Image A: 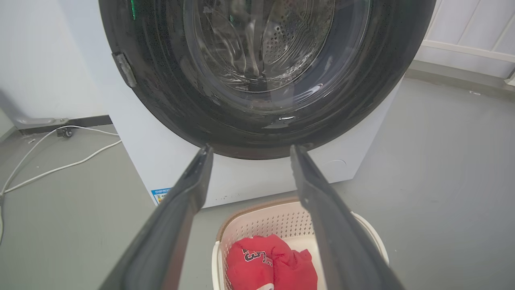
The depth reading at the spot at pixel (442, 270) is 465mm.
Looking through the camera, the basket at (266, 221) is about 478mm away.
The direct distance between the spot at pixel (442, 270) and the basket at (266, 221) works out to 465mm.
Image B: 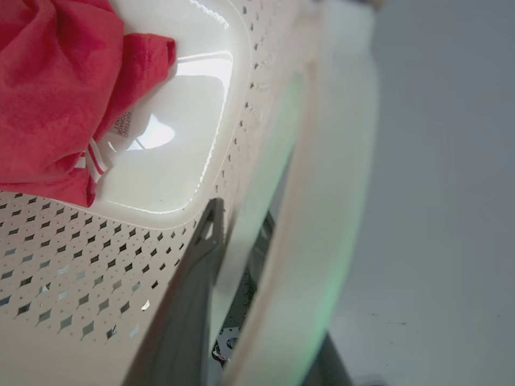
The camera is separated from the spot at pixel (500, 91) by 432mm.
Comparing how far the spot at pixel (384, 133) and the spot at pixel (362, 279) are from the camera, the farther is the spot at pixel (362, 279).
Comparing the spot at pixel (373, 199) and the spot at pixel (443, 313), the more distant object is the spot at pixel (443, 313).
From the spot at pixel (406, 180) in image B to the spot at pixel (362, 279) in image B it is 200mm.
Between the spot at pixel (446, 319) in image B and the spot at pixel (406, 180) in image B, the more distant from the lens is the spot at pixel (446, 319) in image B.
